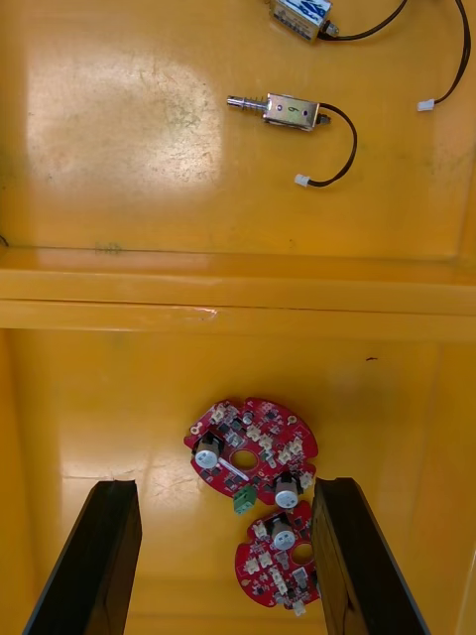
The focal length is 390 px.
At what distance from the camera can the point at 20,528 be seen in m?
0.30

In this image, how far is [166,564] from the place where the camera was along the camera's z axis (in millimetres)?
315

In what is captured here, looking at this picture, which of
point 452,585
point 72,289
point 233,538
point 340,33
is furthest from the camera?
point 233,538

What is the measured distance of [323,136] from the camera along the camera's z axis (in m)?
0.24

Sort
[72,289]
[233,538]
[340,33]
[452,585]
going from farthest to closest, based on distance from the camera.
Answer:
1. [233,538]
2. [452,585]
3. [340,33]
4. [72,289]

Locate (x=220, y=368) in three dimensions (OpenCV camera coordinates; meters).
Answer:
(-0.006, 0.042, 0.273)

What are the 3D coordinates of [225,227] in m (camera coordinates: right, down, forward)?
(-0.002, -0.051, 0.250)

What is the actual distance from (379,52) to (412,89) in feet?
0.10

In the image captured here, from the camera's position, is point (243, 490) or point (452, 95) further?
point (243, 490)

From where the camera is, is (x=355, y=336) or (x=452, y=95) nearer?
(x=355, y=336)

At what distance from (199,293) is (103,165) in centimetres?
11.4

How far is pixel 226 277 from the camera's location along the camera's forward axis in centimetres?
19.2

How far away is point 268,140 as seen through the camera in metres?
0.24

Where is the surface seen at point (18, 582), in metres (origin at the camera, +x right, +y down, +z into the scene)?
(-0.163, 0.213, 0.298)

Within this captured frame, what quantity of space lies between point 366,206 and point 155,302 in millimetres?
147

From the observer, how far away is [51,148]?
24.0 cm

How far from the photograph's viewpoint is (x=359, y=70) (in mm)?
227

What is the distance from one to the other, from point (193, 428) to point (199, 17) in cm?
25.8

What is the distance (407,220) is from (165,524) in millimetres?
286

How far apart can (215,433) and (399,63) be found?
0.853 feet

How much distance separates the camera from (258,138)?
0.24m

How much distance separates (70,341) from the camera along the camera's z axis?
27.0 centimetres

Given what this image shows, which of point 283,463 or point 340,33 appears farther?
point 283,463
